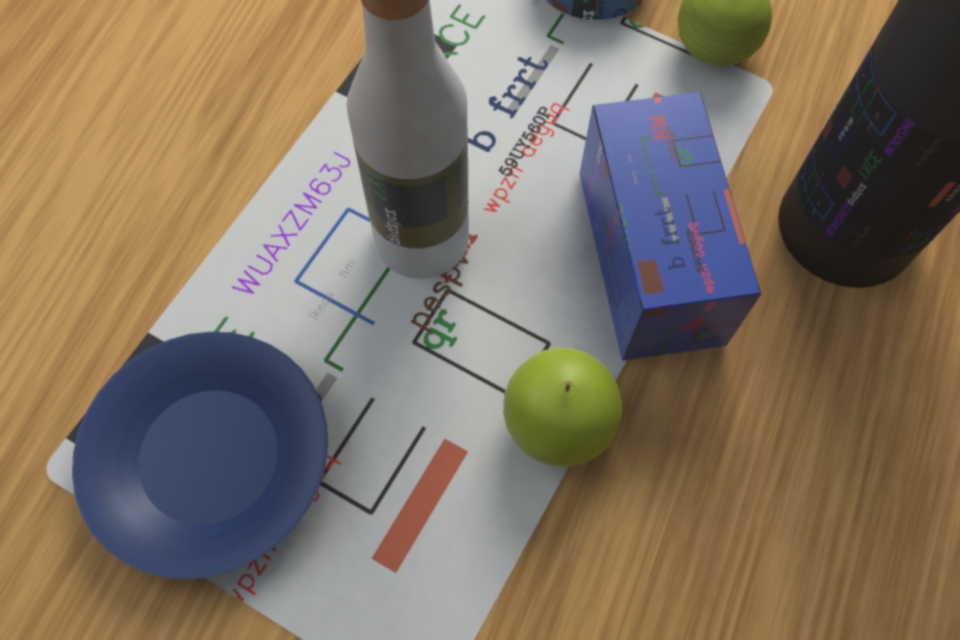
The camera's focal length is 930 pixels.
(1) Distance of the box at pixel (665, 227) relative to the plate at pixel (200, 455)? Tell me briefly.
Solution: 290 mm or so.
(2) Of the spot at pixel (665, 88) and the box at pixel (665, 227), which has the smaller depth? Answer in a sentence.
Solution: That's the box at pixel (665, 227).
(3) Along the viewing direction, how far away is the spot at pixel (265, 479)? Tell me briefly.
Solution: About 520 mm.
